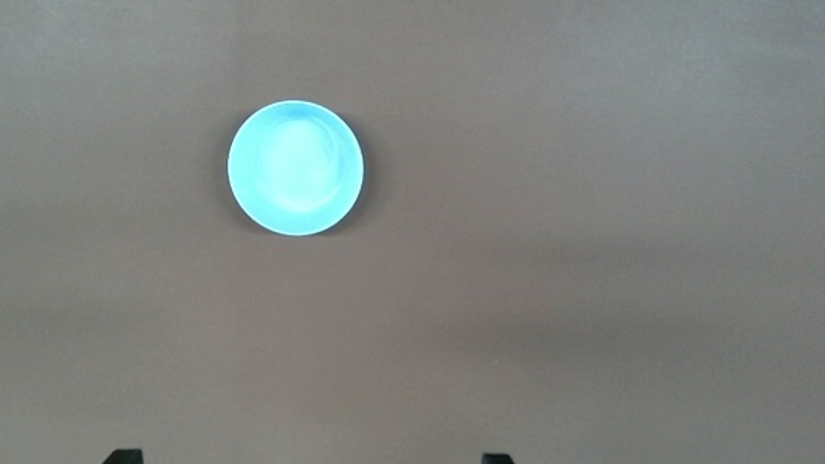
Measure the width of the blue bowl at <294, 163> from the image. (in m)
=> approx. 0.122m
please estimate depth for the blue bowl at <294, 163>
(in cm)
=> approx. 54.9cm
